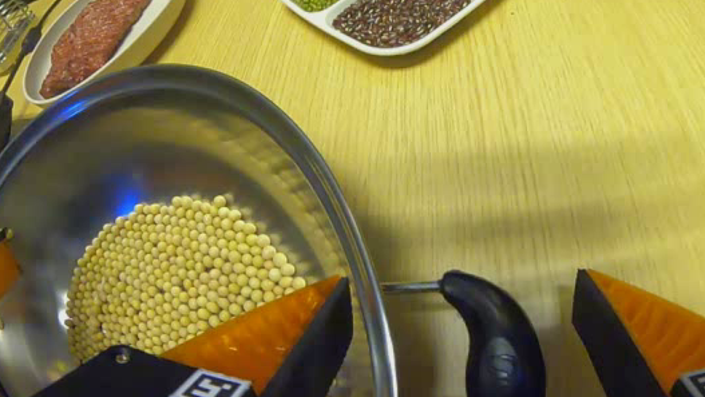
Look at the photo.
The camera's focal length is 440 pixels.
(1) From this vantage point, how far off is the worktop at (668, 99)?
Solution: Roughly 17.4cm.
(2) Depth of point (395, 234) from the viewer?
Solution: 19.5cm or so.
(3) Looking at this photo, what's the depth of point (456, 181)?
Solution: About 19.6cm from the camera.
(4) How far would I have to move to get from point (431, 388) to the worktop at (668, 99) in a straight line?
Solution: 19.8cm
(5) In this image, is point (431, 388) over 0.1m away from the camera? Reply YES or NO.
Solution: YES
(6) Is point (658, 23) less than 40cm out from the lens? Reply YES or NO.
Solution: YES
